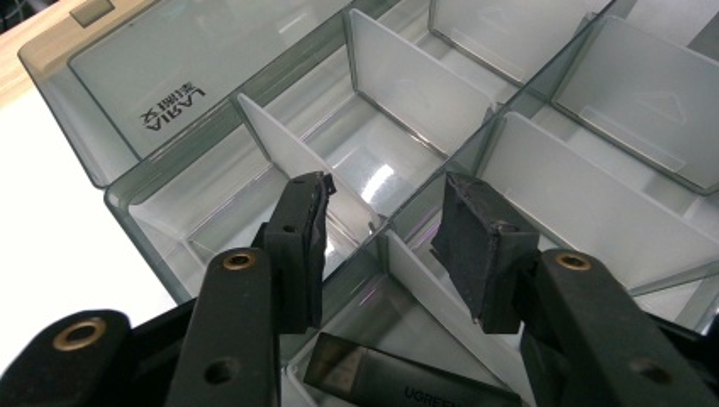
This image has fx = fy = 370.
How far does the camera sit from the surface at (212, 141)? In inches, please. Answer in JSON.
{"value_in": 4.8}
Would you say the surface at (521, 167) or the surface at (38, 133) is farther from the camera? Answer in JSON.
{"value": "surface at (38, 133)"}
Checking: how far is the surface at (685, 277) from my camera right now? In inches, please. Answer in JSON.
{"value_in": 3.7}
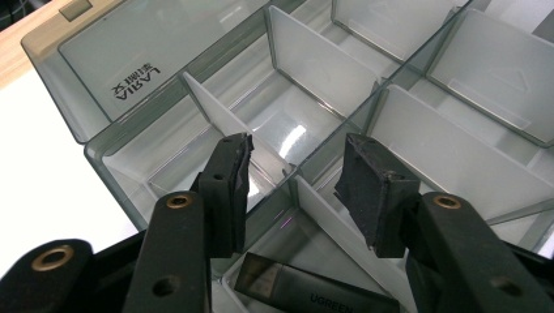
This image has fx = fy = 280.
How far does the camera sit from the surface at (122, 189)? In inches, please. Answer in JSON.
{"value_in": 4.0}
Would you say the surface at (397, 187) or the surface at (327, 197) is farther from the camera? Answer in JSON.
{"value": "surface at (327, 197)"}
Checking: how far is the surface at (7, 184) from my camera right now? In inches, please. Answer in JSON.
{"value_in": 6.1}
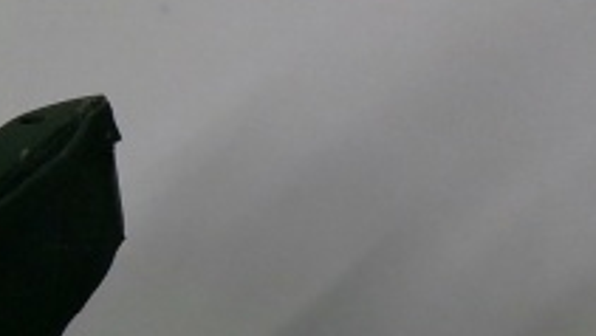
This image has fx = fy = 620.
How far does the camera sit from the surface at (66, 66)? In inches, please. Answer in JSON.
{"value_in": 6.8}
Would you say the surface at (535, 306) or the surface at (368, 88) is farther from the camera? Answer in JSON.
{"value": "surface at (368, 88)"}
Checking: how far is the surface at (176, 224) from my camera right now? In inches, please. Answer in JSON.
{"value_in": 5.8}
